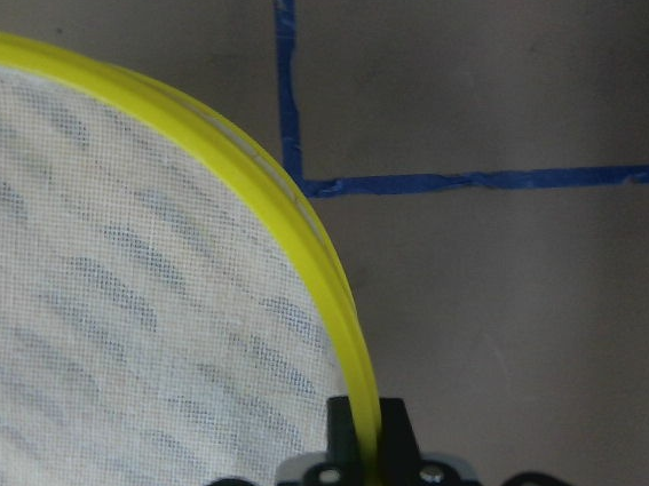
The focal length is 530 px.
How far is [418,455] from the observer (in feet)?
0.405

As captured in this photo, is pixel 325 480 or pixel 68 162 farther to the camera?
pixel 68 162

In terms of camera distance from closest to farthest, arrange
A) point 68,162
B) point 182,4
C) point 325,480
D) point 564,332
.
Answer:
point 325,480 < point 68,162 < point 182,4 < point 564,332

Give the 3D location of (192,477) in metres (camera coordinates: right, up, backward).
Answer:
(-0.041, -0.073, -0.166)

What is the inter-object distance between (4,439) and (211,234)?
3.68 inches

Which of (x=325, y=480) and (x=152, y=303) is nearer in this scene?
(x=325, y=480)

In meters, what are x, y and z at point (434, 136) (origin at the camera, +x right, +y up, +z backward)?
(0.056, 0.055, -0.273)

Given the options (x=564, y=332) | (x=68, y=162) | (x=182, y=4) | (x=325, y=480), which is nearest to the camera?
(x=325, y=480)

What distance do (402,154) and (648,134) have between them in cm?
12.7

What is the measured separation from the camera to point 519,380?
295mm

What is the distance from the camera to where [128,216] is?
0.495ft

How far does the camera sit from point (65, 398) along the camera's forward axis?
0.536 ft

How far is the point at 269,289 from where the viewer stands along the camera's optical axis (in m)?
0.153

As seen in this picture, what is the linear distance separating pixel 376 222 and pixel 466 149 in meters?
0.060

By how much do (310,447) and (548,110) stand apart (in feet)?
0.679

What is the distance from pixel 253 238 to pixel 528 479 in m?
0.089

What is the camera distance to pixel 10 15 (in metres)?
0.262

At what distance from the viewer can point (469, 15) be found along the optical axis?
0.263 meters

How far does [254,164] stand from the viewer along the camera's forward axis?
129 mm

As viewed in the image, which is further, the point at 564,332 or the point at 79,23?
the point at 564,332

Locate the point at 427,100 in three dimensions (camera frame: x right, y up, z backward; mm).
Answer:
(52, 73, -270)

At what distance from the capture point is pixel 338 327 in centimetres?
13.3

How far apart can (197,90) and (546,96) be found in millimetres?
177
